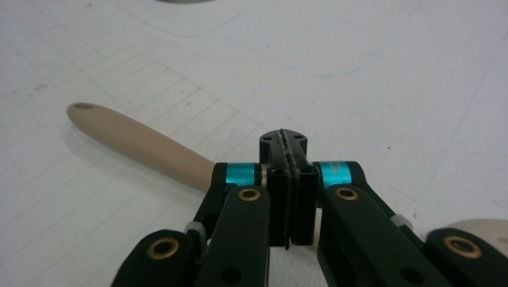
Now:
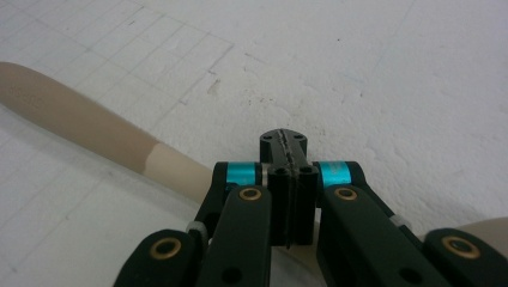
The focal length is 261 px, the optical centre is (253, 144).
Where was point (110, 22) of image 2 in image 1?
[168, 101]
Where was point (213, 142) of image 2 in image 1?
hidden
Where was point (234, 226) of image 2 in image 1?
on the gripper
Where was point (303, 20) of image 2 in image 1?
[353, 122]
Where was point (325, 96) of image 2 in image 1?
hidden
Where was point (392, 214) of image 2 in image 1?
on the gripper
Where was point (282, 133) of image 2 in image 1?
on the gripper
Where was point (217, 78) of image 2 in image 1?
hidden
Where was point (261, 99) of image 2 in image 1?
hidden
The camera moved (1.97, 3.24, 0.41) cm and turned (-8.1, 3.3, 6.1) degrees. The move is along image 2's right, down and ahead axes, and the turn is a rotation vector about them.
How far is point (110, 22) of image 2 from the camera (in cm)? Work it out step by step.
Match in image 1: (168, 101)
Lens distortion: small
Without the rotation = (168, 101) rotated by (8.1, -3.3, -6.1) degrees = (142, 71)
Parallax in y = 71 - 22 = 49 px
Pixels from centre = 71 - 144 = -73 px
Depth = (focal length × move down - pixels from centre × move ahead) / parallax = (261 × 3.24 - (-73) × 0.41) / 49 = (845.64 - (-29.93)) / 49 = 875.57 / 49 = 17.9 cm
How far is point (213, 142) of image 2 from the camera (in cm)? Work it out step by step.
Match in image 1: hidden, so can't triangulate
Depth ≈ 12.0 cm
